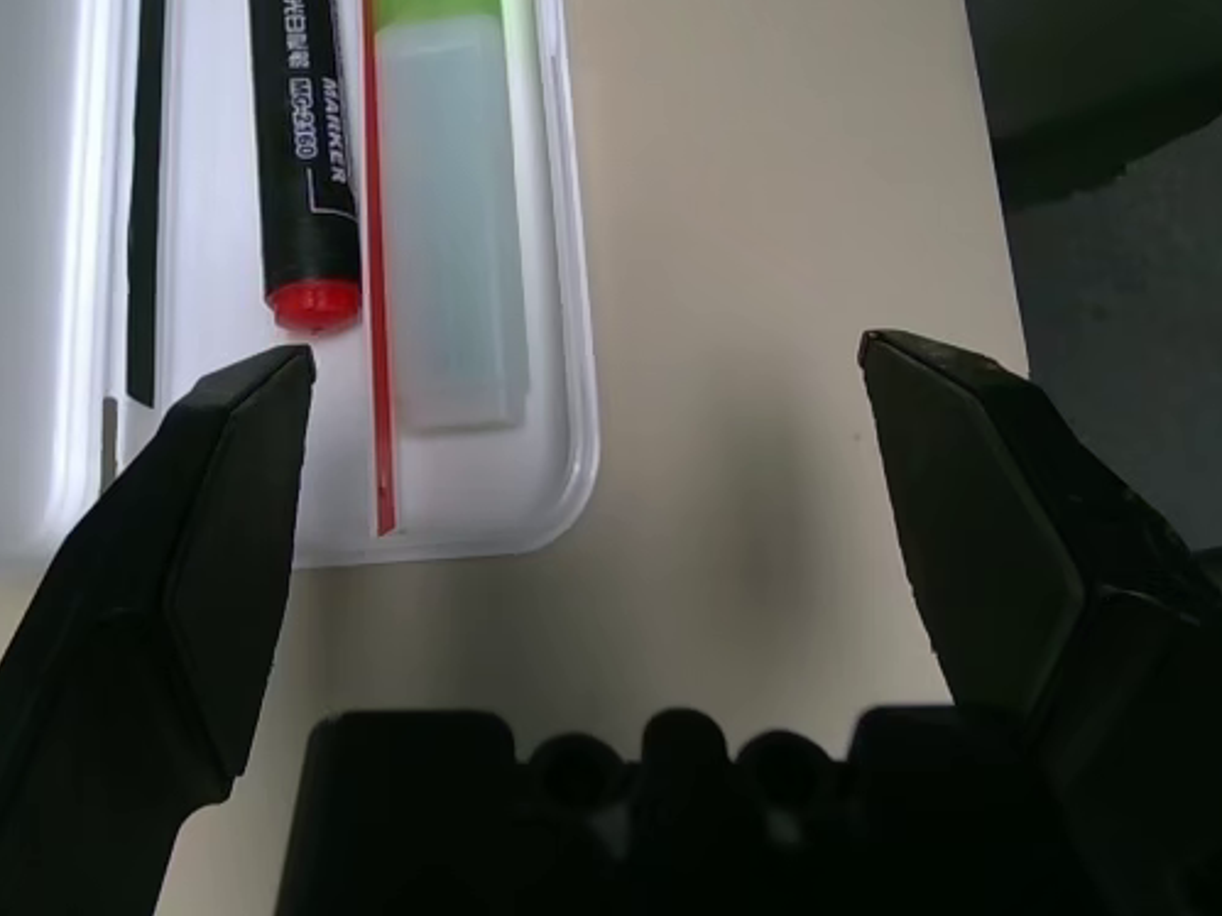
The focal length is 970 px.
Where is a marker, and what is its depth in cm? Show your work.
Location: (299, 86)
Edges: (253, 59), (339, 54)
Span in the image = sqrt((339 - 253)**2 + (59 - 54)**2) = 86 px
Actual span ~ 1.7 cm
Distance = focal length * actual span / span in the image = 970 * 1.7 / 86 = 19.2 cm
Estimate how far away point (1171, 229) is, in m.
0.84
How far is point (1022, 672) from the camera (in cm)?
8.2
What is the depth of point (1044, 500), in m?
0.08
